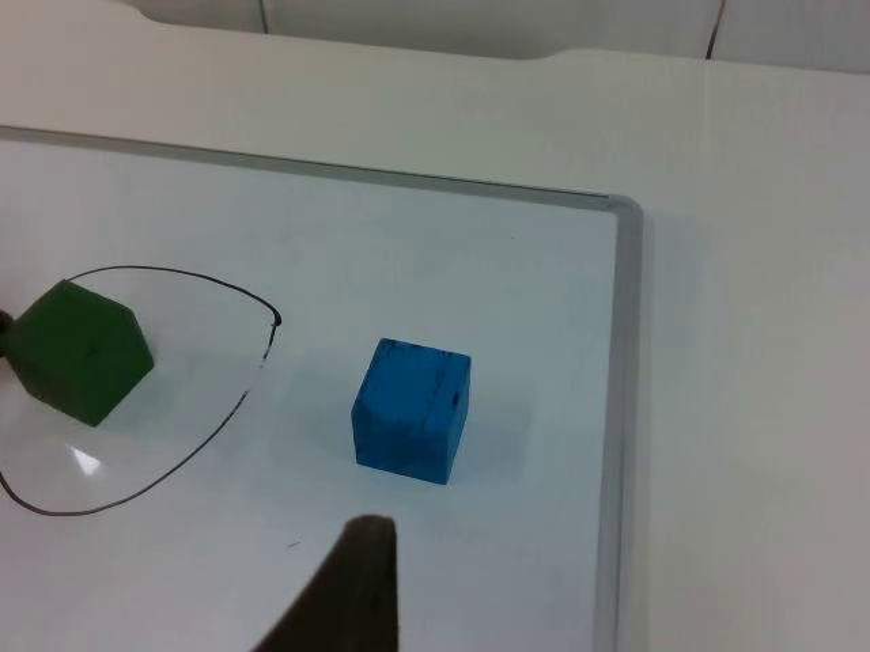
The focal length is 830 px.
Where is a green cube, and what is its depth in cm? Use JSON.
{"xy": [86, 348], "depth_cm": 41.8}
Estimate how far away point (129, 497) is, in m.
0.420
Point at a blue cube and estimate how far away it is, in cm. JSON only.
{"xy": [411, 412], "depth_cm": 39.2}
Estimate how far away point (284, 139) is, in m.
0.613
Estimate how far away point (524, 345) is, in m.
0.482
